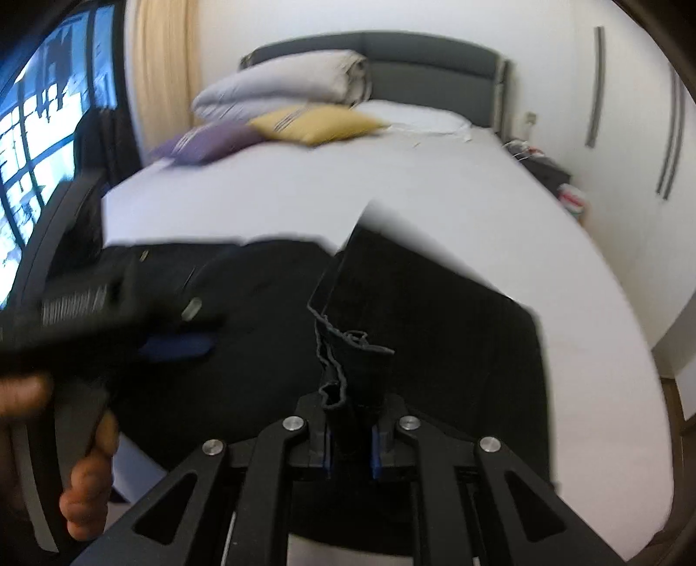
depth diff pixel 207,418 - pixel 235,456: 11.8 cm
pixel 336,109-pixel 464,242 closer to camera: pixel 464,242
pixel 436,104 behind pixel 273,122 (depth): 55.3 cm
pixel 349,219 camera range: 44.2 cm
